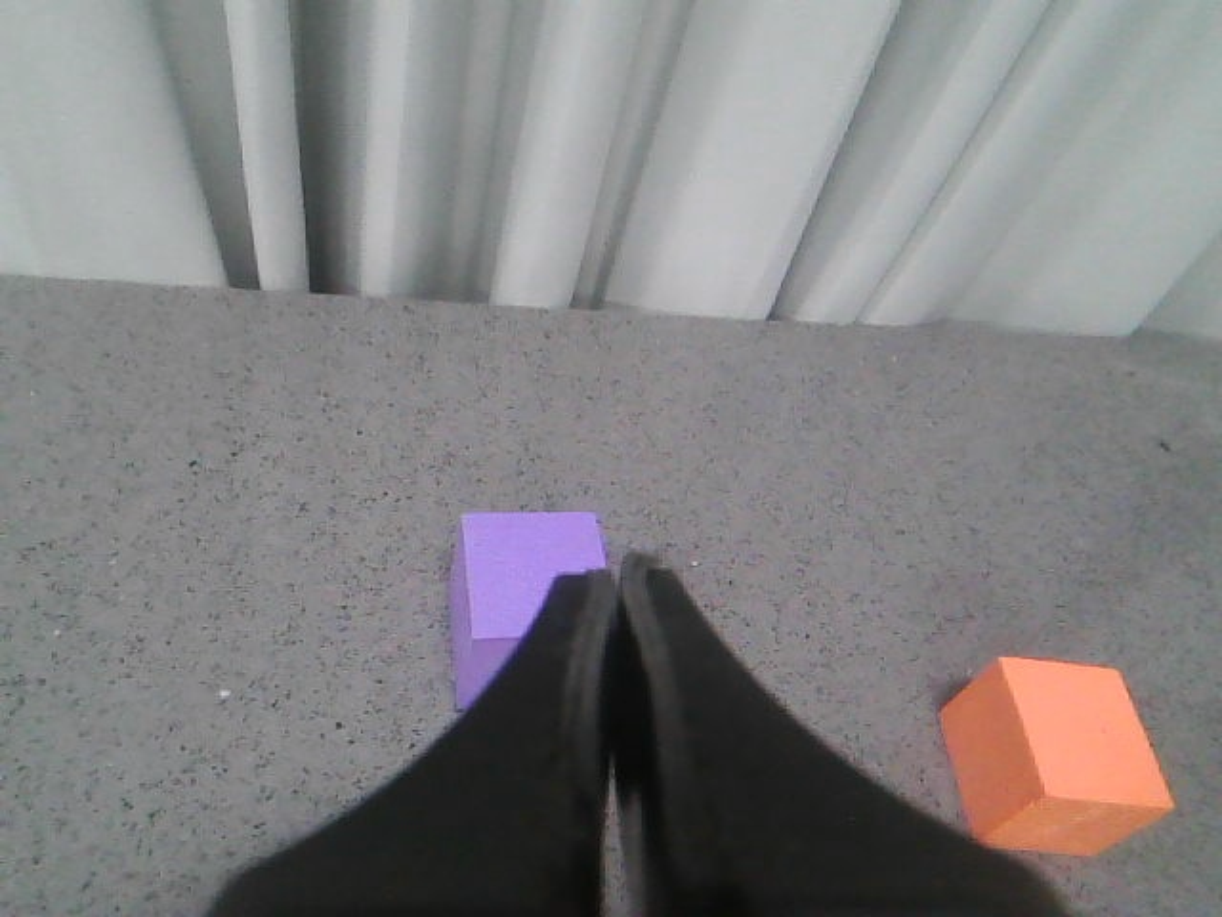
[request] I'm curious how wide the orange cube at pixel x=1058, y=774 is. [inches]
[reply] Close to 3.2 inches.
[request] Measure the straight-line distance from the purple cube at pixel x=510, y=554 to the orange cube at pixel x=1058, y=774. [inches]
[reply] Approximately 9.4 inches.
